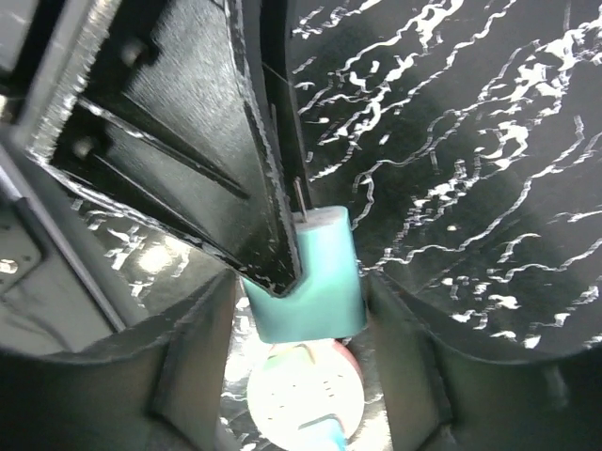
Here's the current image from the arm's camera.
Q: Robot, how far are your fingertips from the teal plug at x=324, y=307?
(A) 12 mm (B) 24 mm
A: B
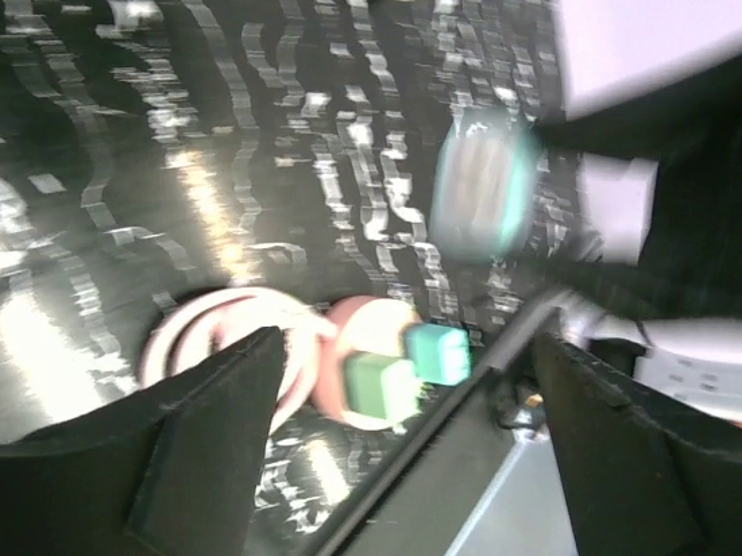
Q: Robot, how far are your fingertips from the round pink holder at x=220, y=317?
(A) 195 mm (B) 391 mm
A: A
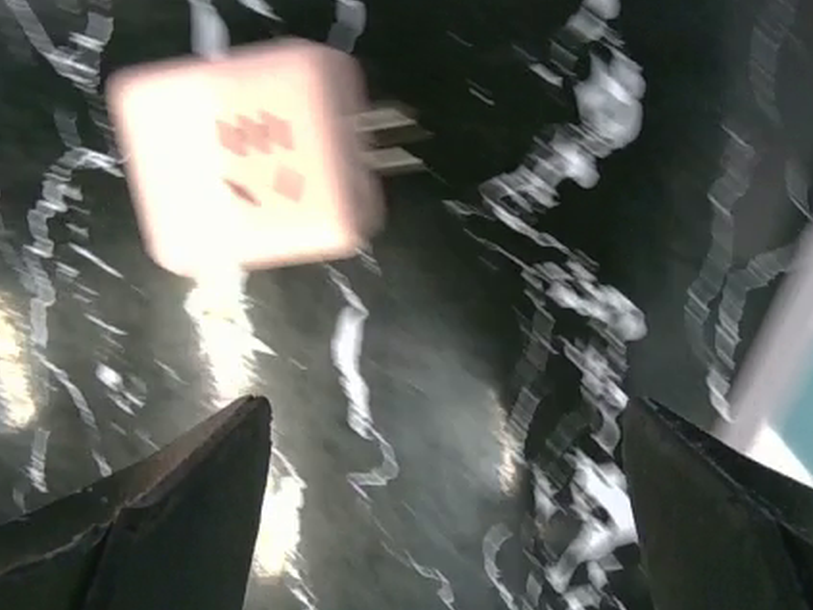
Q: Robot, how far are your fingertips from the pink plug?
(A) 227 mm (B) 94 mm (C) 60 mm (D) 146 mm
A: B
